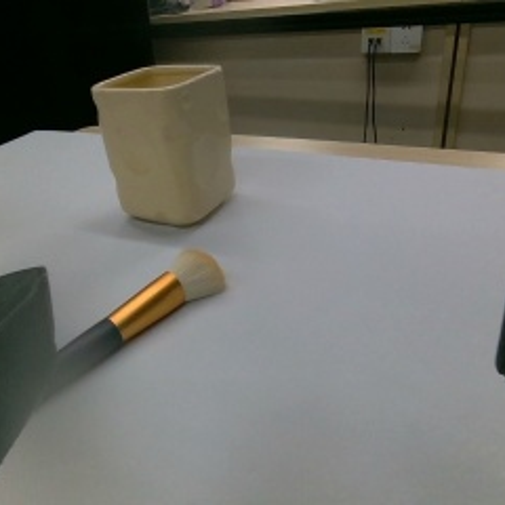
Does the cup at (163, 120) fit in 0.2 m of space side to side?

Yes.

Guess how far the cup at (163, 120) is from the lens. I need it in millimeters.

312 mm.

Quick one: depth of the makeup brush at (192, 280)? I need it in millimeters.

274 mm.

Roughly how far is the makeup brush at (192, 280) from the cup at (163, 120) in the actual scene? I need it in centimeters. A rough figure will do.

12 cm.

